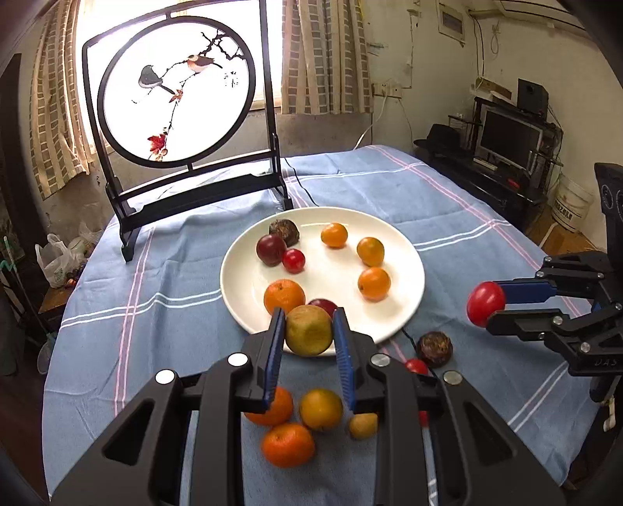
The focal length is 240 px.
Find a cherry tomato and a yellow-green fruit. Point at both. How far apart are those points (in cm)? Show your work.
Cherry tomato: pixel (293, 260), depth ≈ 30.7 cm
Yellow-green fruit: pixel (310, 330), depth ≈ 11.2 cm
Gap across the image ≈ 3.6 cm
Depth gap = 30.7 - 11.2 = 19.5 cm
Straight-line distance = √(gap across the image² + depth gap²) = √(3.6² + 19.5²) = 19.8 cm
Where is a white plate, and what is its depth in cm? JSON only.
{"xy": [405, 249], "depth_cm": 31.5}
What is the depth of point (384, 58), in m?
0.900
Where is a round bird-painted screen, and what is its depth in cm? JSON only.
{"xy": [175, 90], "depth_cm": 29.7}
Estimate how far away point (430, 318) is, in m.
0.250
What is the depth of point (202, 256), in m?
0.368
